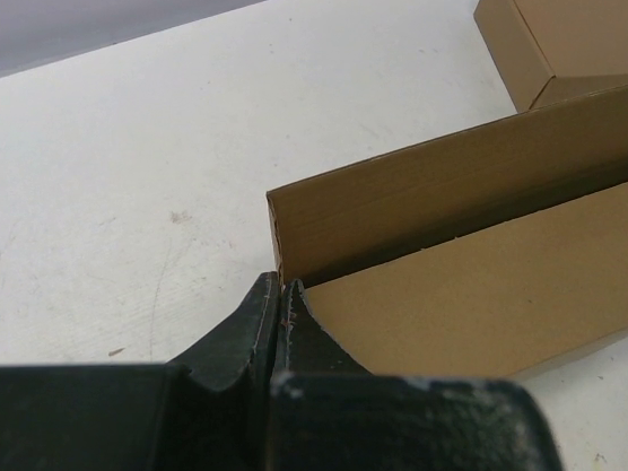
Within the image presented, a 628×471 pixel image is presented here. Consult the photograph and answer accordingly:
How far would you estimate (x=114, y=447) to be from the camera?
3.0 cm

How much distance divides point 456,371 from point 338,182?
8.9cm

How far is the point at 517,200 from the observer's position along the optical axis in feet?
0.68

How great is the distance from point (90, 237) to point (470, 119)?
0.40 metres

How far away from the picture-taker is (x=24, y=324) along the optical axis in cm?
34.8

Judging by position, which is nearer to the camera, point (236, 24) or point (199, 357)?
point (199, 357)

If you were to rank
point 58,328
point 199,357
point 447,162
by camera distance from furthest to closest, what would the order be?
1. point 58,328
2. point 447,162
3. point 199,357

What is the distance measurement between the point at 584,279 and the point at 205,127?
0.37 m

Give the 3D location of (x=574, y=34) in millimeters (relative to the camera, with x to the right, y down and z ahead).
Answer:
(271, -210, 469)

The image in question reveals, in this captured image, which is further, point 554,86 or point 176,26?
point 176,26

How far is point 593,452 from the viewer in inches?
13.15

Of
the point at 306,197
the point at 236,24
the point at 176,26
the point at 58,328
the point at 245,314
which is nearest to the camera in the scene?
the point at 245,314

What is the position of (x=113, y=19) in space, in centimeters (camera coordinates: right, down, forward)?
(-24.7, -26.6, 53.4)

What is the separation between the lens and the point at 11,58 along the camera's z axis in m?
0.51

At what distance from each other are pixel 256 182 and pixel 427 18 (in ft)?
1.09

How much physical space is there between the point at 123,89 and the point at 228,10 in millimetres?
212

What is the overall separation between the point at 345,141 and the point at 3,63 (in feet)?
1.36

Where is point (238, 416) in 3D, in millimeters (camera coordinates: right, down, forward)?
(-8, 20, 48)

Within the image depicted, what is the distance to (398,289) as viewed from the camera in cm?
18.8

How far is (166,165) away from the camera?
43.2cm

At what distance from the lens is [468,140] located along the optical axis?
165 mm

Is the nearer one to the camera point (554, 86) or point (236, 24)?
point (554, 86)

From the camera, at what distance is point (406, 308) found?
18.4 cm
